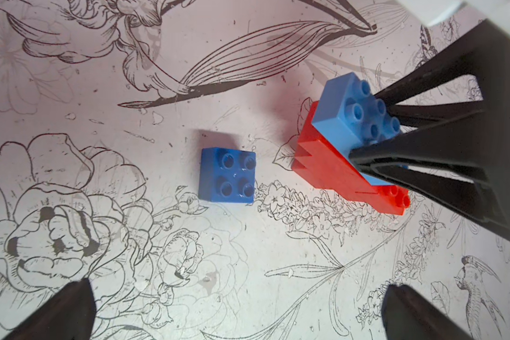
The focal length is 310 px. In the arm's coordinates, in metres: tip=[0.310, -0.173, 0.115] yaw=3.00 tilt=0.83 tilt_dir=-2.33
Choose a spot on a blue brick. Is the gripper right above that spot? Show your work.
Blue brick: at (344, 104)
Spot straight below the gripper: (146, 245)
Gap right in the picture: about 0.079 m
Gap up in the picture: about 0.073 m
Picture right, in the arm's axes = (cos(yaw), sin(yaw)) = (cos(3.00), sin(3.00)) = (-0.990, 0.141)
Picture up, in the arm's axes = (-sin(yaw), cos(yaw)) = (-0.141, -0.990)
Move = gap right * picture right + gap up * picture up = 0.079 * (-0.990, 0.141) + 0.073 * (-0.141, -0.990) = (-0.089, -0.061) m
Goal = tip + move = (0.310, -0.173) + (-0.089, -0.061) = (0.221, -0.234) m
Distance to move = sqrt((-0.089)^2 + (-0.061)^2) = 0.108 m
Lined up (within 0.02 m)? 0.108 >= 0.02, so no
